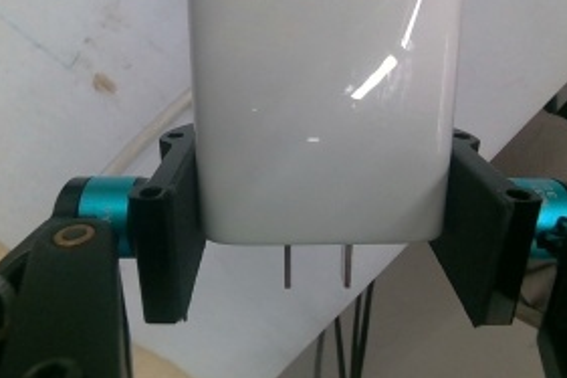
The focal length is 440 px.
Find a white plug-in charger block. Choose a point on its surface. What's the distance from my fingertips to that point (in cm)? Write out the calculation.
Where the fingertips would meet: pixel (313, 159), depth ≈ 11.2 cm
White plug-in charger block: pixel (325, 35), depth ≈ 8.3 cm
Forward = object depth - fingertip depth = 8.3 - 11.2 = -2.9 cm
Right of the fingertips ≈ 0.0 cm
Down from the fingertips ≈ -2.4 cm
Straight-line distance = sqrt(forward^2 + right^2 + down^2) = sqrt((-2.9)^2 + 0.0^2 + (-2.4)^2) = 3.8 cm
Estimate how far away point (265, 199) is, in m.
0.09
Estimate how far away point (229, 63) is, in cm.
8.5
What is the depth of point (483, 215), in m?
0.08
